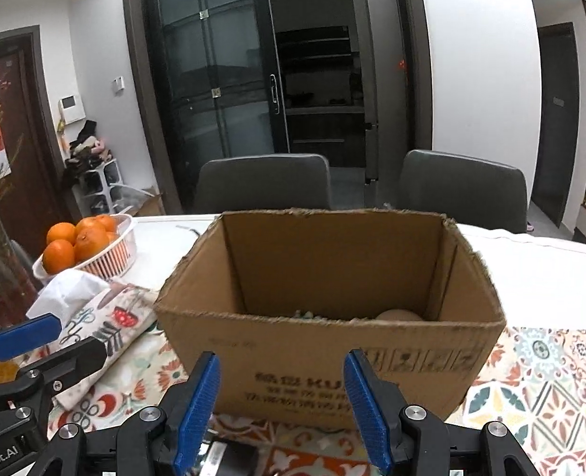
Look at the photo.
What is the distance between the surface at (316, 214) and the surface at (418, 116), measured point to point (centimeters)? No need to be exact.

120 cm.

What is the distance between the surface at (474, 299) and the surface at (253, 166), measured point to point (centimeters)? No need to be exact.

63 cm.

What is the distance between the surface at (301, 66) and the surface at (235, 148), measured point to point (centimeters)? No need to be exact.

208 cm.

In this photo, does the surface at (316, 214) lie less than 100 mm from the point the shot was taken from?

No.

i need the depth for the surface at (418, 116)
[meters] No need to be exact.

1.19 m.

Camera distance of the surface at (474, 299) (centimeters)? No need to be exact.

18 cm.

